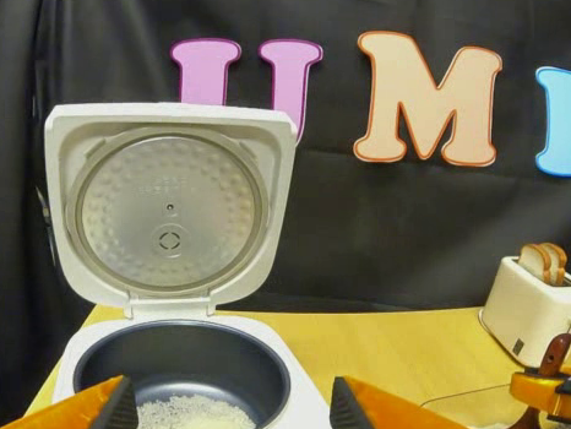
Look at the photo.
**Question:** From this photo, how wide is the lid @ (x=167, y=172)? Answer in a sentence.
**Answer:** The estimated width of the lid @ (x=167, y=172) is 23.1 centimeters.

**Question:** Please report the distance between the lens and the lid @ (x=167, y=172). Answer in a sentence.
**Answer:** The camera sees the lid @ (x=167, y=172) at a depth of 35.8 centimeters.

